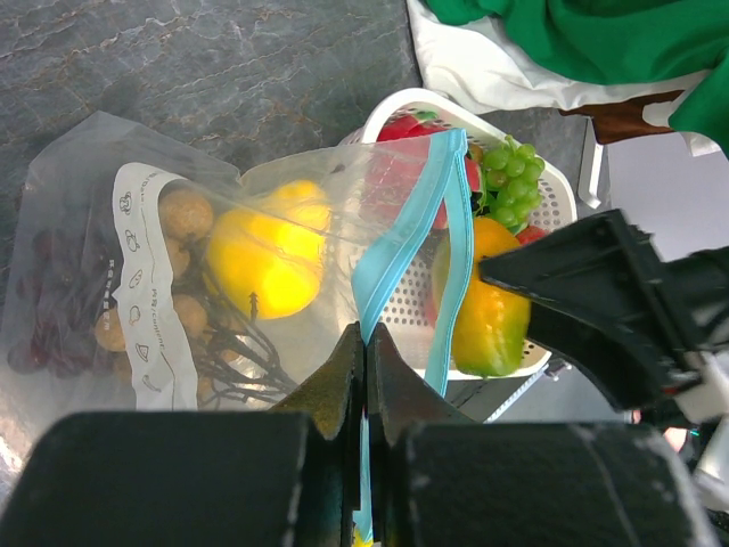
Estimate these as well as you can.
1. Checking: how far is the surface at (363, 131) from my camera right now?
It's roughly 330 mm from the lens.
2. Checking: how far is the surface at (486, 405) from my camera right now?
It's roughly 613 mm from the lens.
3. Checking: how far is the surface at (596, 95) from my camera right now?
It's roughly 503 mm from the lens.
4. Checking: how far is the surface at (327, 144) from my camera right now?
It's roughly 410 mm from the lens.
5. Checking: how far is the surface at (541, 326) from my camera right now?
It's roughly 323 mm from the lens.
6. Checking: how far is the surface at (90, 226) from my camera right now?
It's roughly 292 mm from the lens.
